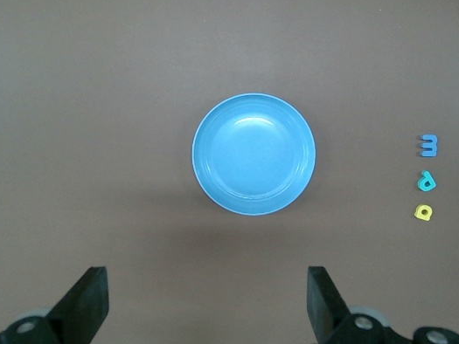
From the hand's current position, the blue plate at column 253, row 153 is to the right.
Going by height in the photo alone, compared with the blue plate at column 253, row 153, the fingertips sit lower.
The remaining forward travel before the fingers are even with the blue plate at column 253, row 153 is 15.7 in.
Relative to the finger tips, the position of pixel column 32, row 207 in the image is higher.
